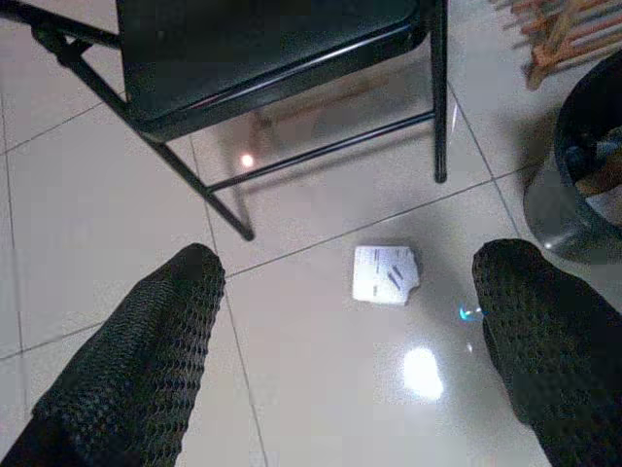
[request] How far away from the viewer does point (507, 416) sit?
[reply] 62.5 centimetres
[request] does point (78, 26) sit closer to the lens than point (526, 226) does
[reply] yes
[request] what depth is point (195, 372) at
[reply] 8.0 centimetres
